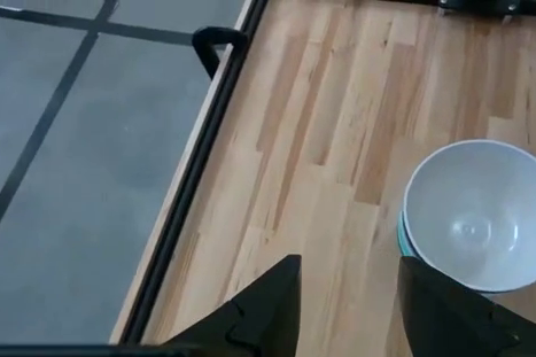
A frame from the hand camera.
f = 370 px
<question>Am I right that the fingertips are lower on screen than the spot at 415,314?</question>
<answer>No.</answer>
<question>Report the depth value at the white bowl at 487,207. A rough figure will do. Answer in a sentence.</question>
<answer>It's about 39 centimetres away.</answer>
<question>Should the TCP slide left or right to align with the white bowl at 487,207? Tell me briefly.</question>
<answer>Right for the white bowl at 487,207.</answer>
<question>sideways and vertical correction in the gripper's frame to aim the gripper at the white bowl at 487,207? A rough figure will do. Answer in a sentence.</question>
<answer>Move the gripper 16 centimetres right and 7 centimetres down.</answer>
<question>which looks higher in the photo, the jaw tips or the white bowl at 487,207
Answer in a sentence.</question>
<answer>In the photo, the white bowl at 487,207 appears higher than the jaw tips.</answer>
